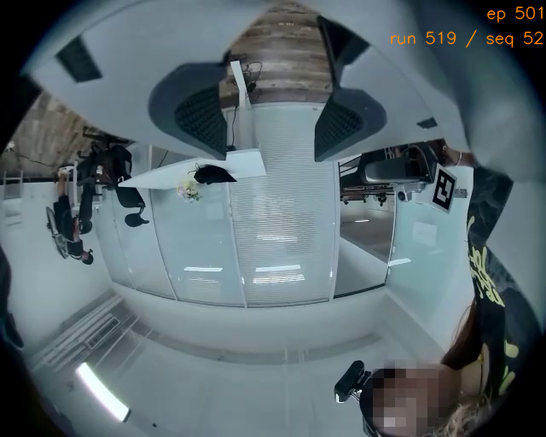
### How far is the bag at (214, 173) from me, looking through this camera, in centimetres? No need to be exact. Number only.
80

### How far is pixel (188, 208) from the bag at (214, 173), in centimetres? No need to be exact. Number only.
75

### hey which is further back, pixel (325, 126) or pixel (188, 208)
pixel (188, 208)

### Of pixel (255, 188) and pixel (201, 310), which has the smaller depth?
pixel (255, 188)

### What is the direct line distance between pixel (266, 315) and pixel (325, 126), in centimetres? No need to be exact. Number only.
197

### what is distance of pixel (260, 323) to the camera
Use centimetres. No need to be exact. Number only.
154

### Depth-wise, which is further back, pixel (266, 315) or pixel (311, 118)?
pixel (266, 315)

